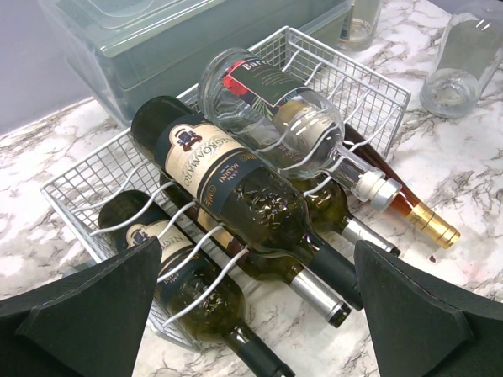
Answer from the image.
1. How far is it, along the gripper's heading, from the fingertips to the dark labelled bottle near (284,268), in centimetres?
10.4cm.
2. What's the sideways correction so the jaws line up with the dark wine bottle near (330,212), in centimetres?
7.8cm to the right.
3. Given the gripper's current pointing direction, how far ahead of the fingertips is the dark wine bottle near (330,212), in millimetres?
172mm.
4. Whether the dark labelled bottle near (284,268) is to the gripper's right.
Yes.
